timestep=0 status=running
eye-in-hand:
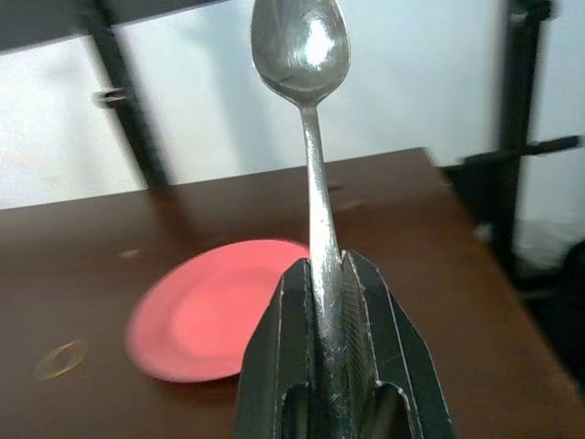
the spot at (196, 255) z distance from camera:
499mm
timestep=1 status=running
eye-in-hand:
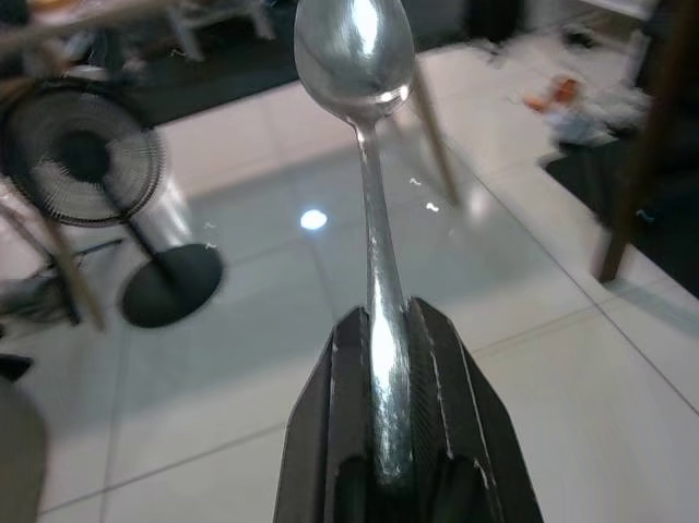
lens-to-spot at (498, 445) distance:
68mm
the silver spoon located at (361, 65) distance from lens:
124mm
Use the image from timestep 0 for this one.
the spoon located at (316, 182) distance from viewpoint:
115mm
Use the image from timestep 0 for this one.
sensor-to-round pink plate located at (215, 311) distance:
391mm
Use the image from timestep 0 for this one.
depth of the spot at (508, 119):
809mm
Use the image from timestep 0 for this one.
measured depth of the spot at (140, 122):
839mm
